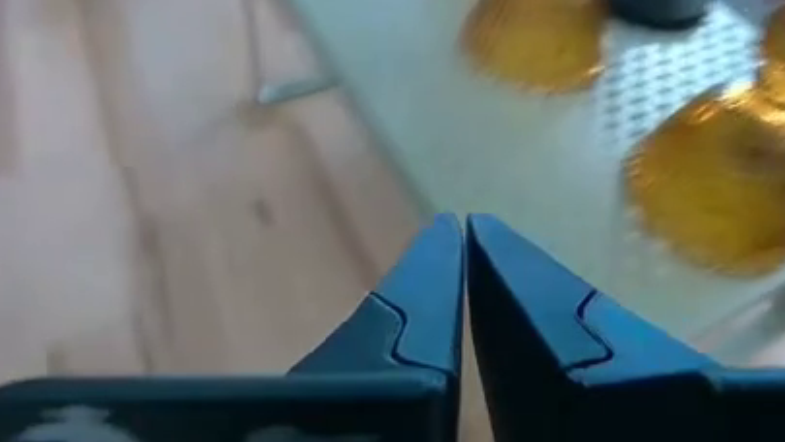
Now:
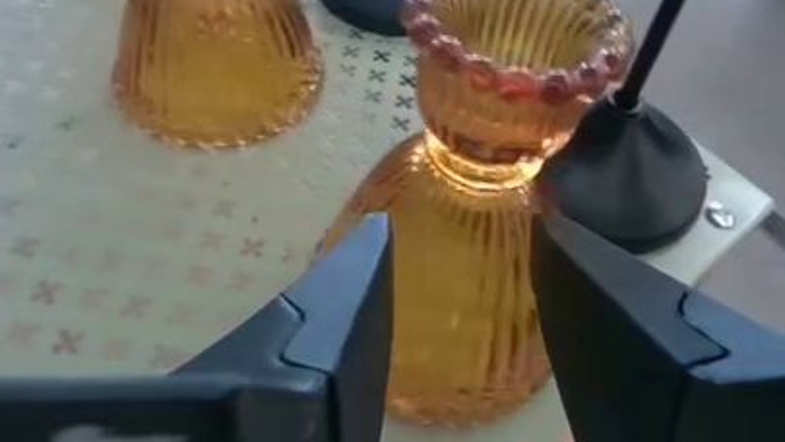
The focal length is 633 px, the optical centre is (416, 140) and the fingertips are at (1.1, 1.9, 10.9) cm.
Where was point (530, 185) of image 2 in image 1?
out of view
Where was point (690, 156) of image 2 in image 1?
out of view
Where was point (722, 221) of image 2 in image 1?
out of view
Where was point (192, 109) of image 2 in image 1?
[530, 67]
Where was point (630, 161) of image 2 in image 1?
out of view
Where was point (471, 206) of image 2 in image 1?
[761, 131]
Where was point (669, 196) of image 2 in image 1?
out of view
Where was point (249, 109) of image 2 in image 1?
[566, 70]
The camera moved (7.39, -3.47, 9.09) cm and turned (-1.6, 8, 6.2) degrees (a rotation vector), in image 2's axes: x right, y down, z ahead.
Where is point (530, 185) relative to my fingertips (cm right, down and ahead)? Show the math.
In image 1: out of view, so can't triangulate
Depth ≈ 11.8 cm
Right of the camera = (x - centre x) * depth / focal length = (530 - 416) * 11.8 / 633 = 2.1 cm
Down from the camera = (y - centre y) * depth / focal length = (185 - 140) * 11.8 / 633 = 0.8 cm
From the fingertips = (right, down, depth) - fingertips = (2.1, 0.8, 11.8) - (1.1, 1.9, 10.9) = (1.0, -1.1, 0.9) cm
Between the fingers? maybe
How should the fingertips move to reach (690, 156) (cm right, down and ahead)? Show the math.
In image 1: out of view, so can't triangulate
Depth ≈ 19.5 cm
Right of the camera = (x - centre x) * depth / focal length = (690 - 416) * 19.5 / 633 = 8.4 cm
Down from the camera = (y - centre y) * depth / focal length = (156 - 140) * 19.5 / 633 = 0.5 cm
From the fingertips = (right, down, depth) - fingertips = (8.4, 0.5, 19.5) - (1.1, 1.9, 10.9) = (7.3, -1.4, 8.6) cm
Between the fingers? no
